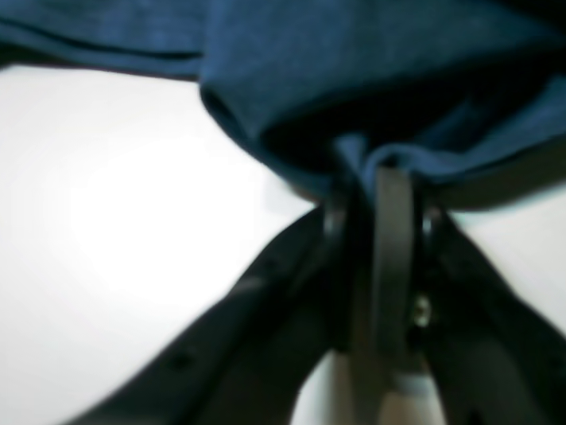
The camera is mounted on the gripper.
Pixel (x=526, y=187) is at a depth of 11.9 cm.
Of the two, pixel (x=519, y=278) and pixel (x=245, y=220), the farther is pixel (x=245, y=220).
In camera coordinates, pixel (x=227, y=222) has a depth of 14.4 cm.
